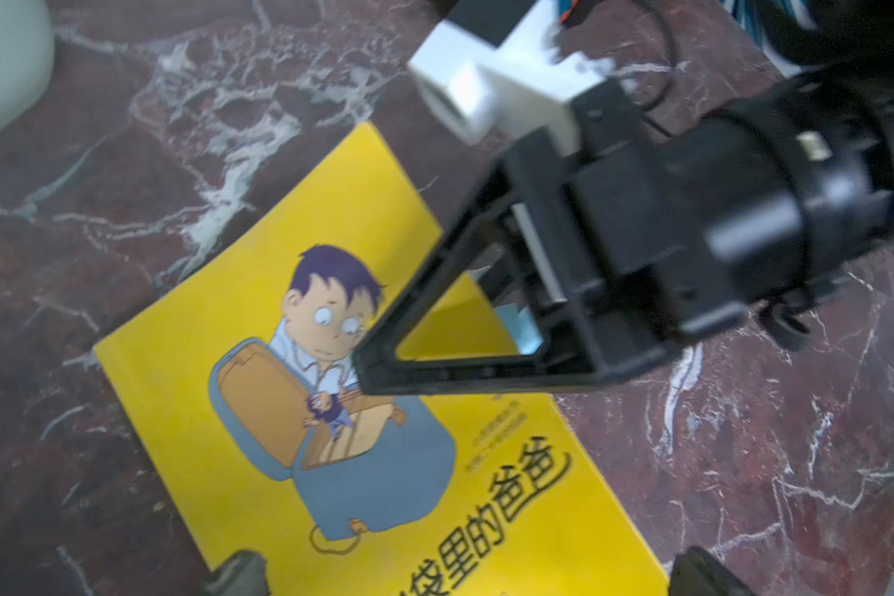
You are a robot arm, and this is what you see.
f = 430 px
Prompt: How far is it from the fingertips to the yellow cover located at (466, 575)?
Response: about 0.059 metres

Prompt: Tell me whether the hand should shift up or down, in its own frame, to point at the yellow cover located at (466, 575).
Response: down

